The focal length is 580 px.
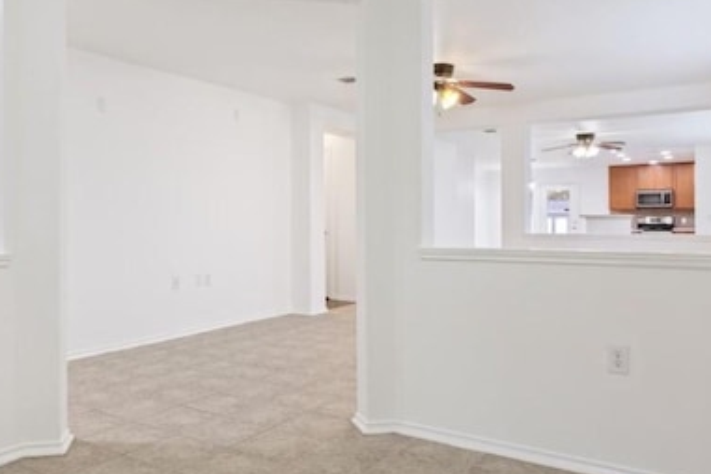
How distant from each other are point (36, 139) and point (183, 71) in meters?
2.89

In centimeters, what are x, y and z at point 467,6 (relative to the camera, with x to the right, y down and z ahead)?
(76, -160, 403)

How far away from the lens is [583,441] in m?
2.70

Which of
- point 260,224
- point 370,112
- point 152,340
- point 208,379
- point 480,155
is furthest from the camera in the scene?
point 480,155

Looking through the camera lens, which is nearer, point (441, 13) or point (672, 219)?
point (441, 13)

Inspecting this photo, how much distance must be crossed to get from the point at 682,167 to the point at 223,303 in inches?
455

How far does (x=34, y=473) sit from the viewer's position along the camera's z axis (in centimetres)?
247

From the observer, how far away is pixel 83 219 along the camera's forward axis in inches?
180

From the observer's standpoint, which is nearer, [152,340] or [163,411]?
[163,411]

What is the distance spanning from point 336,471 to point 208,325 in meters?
3.53

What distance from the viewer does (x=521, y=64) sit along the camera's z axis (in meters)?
5.58

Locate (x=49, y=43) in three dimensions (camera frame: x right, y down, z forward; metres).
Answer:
(-1.48, -0.93, 2.63)

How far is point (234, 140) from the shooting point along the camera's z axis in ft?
20.1

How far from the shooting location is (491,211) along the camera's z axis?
46.5ft

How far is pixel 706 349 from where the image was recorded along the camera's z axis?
2.44 m

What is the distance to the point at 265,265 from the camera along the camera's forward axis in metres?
6.64

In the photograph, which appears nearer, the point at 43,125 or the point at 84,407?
the point at 43,125

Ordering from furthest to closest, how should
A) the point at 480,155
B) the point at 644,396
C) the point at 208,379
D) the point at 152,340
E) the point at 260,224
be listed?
1. the point at 480,155
2. the point at 260,224
3. the point at 152,340
4. the point at 208,379
5. the point at 644,396

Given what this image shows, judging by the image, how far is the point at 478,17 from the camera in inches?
168

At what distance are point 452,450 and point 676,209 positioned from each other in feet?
40.0

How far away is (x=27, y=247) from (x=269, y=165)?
13.6ft

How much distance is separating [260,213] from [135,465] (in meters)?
4.21

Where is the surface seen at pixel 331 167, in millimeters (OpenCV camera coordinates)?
(-389, -1056, 8625)
